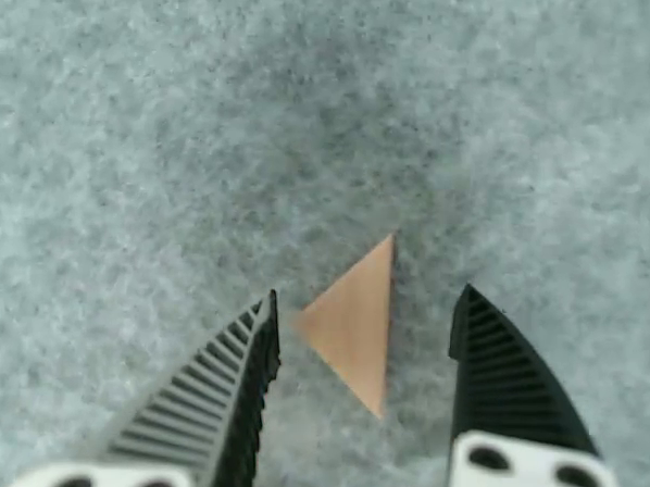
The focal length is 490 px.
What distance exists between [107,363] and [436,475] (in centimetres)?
9.8

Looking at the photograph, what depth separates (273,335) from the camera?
0.116 m

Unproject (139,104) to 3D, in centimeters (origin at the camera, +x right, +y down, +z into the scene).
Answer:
(-5.2, -3.9, 13.8)

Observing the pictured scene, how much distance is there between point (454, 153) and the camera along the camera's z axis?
0.428 ft

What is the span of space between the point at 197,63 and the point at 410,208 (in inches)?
2.78

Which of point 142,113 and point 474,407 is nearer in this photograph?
point 474,407

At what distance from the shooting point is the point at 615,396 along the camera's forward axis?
0.130m

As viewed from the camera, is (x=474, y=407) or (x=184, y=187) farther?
(x=184, y=187)

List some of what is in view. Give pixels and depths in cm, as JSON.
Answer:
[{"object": "tan triangle", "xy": [355, 321], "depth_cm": 12.9}]

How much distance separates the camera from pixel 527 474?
0.070 metres

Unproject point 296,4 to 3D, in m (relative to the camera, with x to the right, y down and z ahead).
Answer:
(-0.008, -0.064, 0.133)

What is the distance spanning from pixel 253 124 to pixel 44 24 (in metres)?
0.067

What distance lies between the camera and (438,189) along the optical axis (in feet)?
0.430

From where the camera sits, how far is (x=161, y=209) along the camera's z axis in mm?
138

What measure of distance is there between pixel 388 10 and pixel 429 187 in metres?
0.048

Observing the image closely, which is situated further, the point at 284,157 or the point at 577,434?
the point at 284,157

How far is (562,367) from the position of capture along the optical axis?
13.0cm

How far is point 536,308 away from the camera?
0.426 feet
